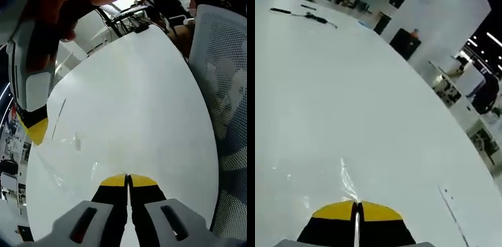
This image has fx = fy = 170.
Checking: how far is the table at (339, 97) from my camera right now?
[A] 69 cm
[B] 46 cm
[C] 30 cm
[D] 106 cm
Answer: B
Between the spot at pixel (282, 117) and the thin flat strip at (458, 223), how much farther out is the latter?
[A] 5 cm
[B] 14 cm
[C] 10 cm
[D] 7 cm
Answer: C
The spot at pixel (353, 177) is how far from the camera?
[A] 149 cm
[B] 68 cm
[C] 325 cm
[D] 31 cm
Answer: D
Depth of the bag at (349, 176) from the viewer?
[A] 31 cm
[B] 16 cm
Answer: A
